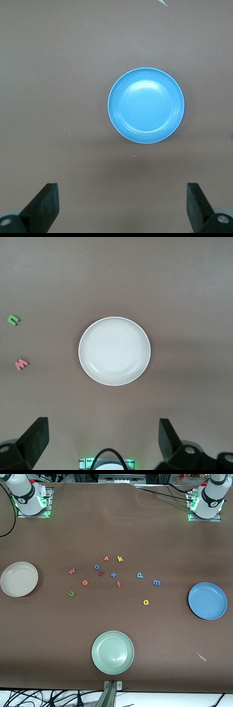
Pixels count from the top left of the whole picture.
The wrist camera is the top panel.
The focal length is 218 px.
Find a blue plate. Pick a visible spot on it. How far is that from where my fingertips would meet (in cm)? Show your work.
Where the fingertips would meet: pixel (123, 188), depth ≈ 16.4 cm
Blue plate: pixel (146, 106), depth ≈ 58.1 cm
Ahead = object depth - fingertip depth = 58.1 - 16.4 = 41.7 cm
Right of the fingertips ≈ 3.5 cm
Down from the fingertips ≈ -6.1 cm
Total distance = sqrt(ahead^2 + right^2 + down^2) = sqrt(41.7^2 + 3.5^2 + (-6.1)^2) = 42.3 cm
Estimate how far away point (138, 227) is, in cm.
61.8
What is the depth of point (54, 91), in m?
0.595
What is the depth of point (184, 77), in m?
0.577
